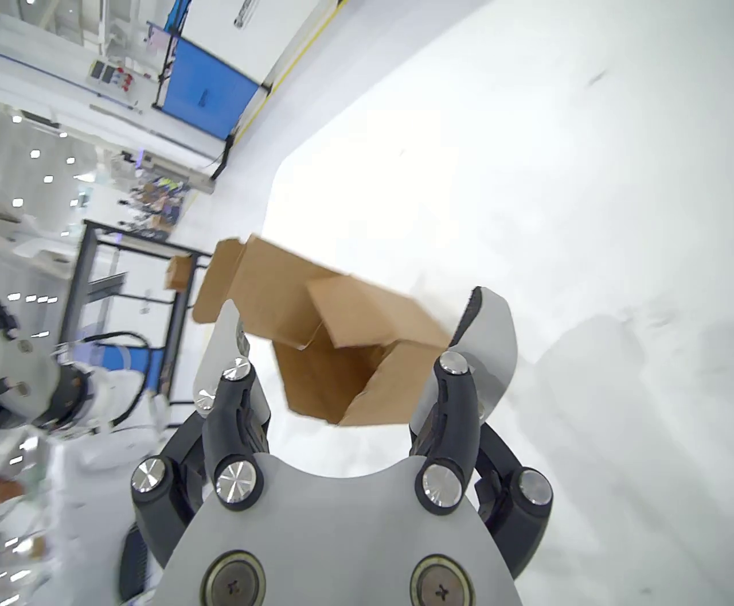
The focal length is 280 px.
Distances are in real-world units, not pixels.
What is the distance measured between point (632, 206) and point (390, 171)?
0.752ft

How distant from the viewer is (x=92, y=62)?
8.303ft

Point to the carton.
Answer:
(344,345)

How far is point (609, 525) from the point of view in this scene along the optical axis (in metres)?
0.132

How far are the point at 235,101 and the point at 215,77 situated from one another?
0.288 metres

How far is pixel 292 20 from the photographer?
86.98 inches

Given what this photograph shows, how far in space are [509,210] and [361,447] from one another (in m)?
0.254

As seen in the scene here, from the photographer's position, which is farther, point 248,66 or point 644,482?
point 248,66

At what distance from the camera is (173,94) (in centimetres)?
272.5

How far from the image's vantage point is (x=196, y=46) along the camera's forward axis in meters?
2.301

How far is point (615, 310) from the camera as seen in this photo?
0.149 metres

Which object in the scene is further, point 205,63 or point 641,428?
point 205,63

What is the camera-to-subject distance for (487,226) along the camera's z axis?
217mm

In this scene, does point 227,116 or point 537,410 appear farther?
point 227,116

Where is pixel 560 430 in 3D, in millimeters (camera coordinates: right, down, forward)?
(121, 79, 159)

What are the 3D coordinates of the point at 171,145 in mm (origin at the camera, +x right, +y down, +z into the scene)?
(-2268, -1841, 3219)

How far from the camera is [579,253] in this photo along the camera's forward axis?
0.548ft

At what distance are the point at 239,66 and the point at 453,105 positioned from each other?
130.11 inches
